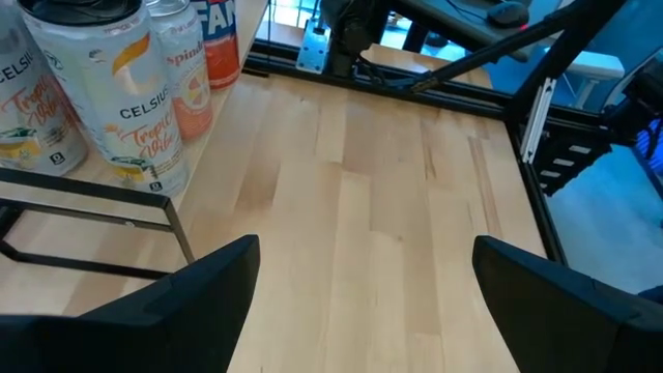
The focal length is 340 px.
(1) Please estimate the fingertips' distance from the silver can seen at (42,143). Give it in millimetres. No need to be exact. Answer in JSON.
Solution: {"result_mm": 268}
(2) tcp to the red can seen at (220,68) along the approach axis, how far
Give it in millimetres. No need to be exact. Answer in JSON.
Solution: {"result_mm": 267}
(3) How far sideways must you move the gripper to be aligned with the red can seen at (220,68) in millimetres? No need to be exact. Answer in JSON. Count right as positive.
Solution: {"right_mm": -128}
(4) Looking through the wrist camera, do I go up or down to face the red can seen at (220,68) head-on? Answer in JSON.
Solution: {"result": "up"}
